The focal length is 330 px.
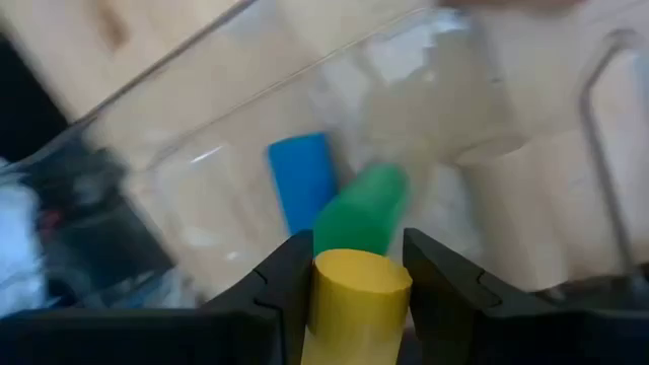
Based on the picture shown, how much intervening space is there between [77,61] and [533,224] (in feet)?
0.999

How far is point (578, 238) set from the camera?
6.08 inches

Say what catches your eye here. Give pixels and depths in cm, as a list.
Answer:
- green block (362, 209): 12.8 cm
- blue block (302, 181): 16.5 cm
- yellow cylinder (361, 294): 8.6 cm

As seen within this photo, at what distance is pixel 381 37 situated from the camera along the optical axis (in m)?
0.156

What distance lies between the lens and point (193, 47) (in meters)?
0.194

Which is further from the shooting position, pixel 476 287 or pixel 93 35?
pixel 93 35

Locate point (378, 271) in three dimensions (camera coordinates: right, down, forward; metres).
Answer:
(0.015, 0.025, 0.097)

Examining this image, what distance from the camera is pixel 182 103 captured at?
8.27 inches

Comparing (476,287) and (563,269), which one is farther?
(563,269)

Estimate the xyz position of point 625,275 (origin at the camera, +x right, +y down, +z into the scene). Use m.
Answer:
(0.138, 0.042, 0.152)

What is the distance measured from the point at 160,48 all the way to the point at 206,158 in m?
0.073

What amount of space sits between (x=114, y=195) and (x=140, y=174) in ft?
0.131

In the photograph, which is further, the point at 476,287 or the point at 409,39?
the point at 409,39

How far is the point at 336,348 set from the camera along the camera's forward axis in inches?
3.55

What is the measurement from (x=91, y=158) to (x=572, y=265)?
0.327 m

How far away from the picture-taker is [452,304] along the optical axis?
7.0 centimetres

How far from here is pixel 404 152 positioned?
170 millimetres

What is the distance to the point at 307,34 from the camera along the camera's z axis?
16.8 centimetres
